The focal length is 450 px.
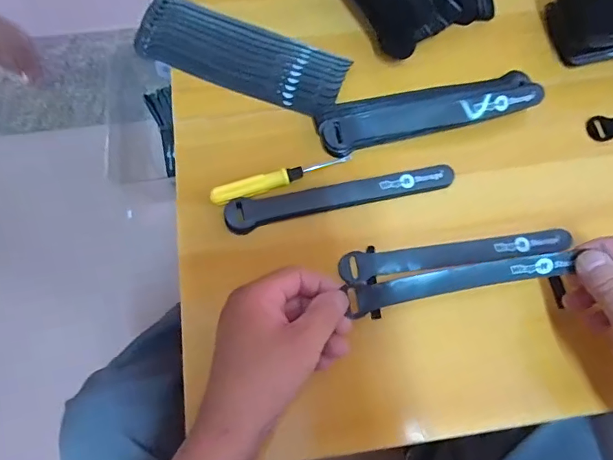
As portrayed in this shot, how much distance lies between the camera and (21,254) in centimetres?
107.5

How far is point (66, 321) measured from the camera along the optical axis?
3.668ft

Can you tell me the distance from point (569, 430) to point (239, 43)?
1.487 feet

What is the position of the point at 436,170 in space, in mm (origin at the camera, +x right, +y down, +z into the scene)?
(116, -53, 394)

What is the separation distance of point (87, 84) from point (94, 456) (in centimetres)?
88.5

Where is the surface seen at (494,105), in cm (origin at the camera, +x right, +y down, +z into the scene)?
(16.7, -11.0, 38.9)

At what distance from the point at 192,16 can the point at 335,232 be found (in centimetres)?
24.9

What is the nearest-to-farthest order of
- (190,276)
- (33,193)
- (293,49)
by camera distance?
1. (190,276)
2. (293,49)
3. (33,193)

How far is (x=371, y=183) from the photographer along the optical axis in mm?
397

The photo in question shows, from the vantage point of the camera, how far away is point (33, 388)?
1031 millimetres

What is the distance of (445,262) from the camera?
15.00 inches

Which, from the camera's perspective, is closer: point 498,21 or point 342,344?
point 342,344

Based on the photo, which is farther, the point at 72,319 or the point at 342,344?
the point at 72,319

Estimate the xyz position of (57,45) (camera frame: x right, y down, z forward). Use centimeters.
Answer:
(-54.2, -40.5, 102.8)

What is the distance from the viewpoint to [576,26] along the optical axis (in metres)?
0.40

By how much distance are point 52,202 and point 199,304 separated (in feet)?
3.00

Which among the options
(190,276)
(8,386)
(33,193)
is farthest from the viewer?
(33,193)

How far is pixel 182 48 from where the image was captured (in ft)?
1.42

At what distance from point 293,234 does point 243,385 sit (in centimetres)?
18.7

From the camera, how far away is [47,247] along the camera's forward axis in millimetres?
1115

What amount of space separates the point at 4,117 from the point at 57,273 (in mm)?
368

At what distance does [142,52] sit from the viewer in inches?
17.34
